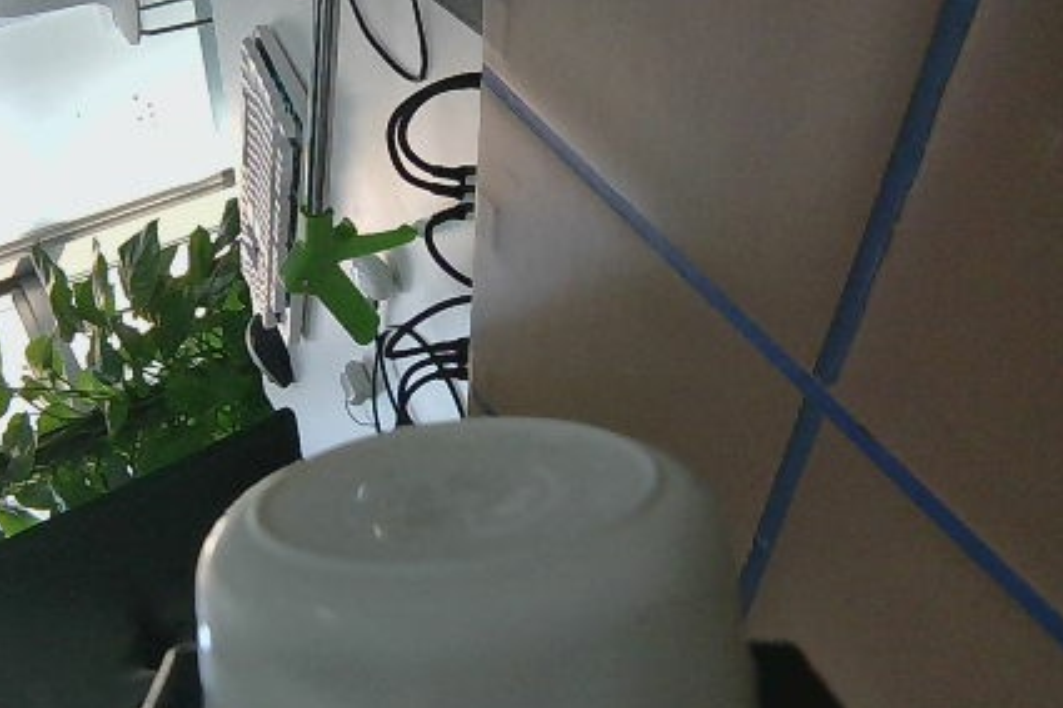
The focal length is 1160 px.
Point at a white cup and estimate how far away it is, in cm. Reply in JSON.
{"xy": [476, 666], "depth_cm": 10.4}
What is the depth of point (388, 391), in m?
1.148
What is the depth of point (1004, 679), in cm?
39.2
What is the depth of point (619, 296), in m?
0.535
